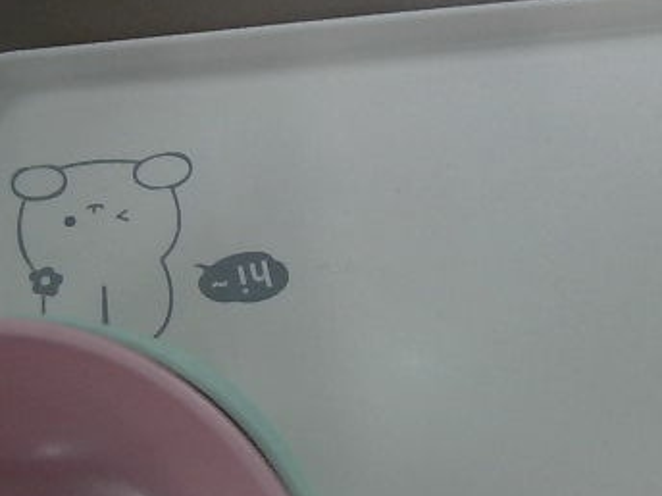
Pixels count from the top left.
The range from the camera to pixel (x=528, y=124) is twenty-nine centimetres.
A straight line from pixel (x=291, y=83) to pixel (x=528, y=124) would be eight centimetres long.
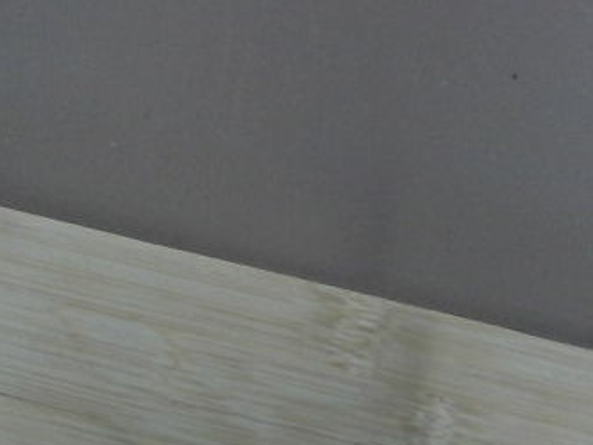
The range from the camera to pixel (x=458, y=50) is twenty-three centimetres.
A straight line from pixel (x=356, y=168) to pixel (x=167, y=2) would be seven centimetres long.
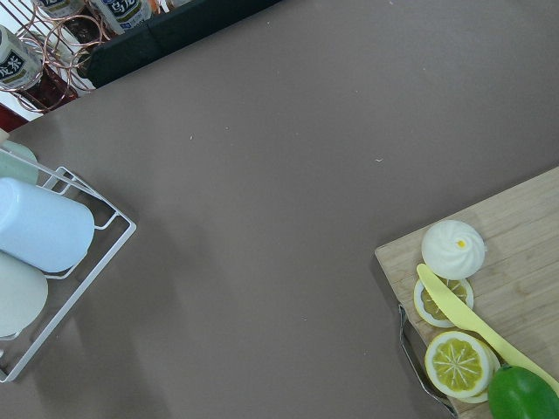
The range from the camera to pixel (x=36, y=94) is fifty-eight centimetres.
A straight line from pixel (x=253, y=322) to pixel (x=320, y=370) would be nine centimetres long.
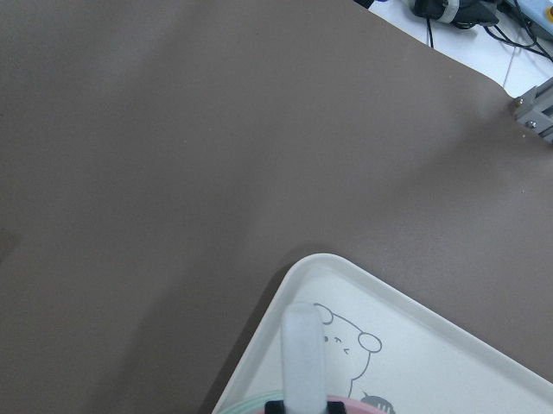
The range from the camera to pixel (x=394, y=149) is thirty-six centimetres.
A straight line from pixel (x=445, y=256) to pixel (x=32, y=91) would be thirty-five centimetres long.
